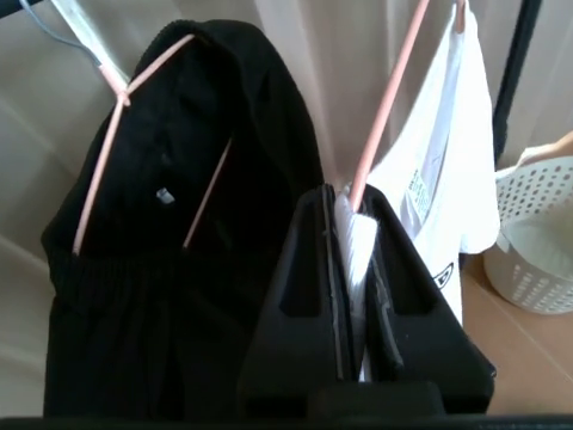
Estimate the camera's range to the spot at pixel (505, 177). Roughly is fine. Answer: roughly 1.07m
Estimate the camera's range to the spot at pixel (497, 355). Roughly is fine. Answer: roughly 1.07m
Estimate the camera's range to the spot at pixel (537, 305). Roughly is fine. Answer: roughly 1.01m
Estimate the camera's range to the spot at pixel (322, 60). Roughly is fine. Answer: roughly 0.56m
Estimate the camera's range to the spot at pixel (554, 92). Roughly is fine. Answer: roughly 1.06m
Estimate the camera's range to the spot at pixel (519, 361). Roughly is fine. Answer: roughly 1.05m
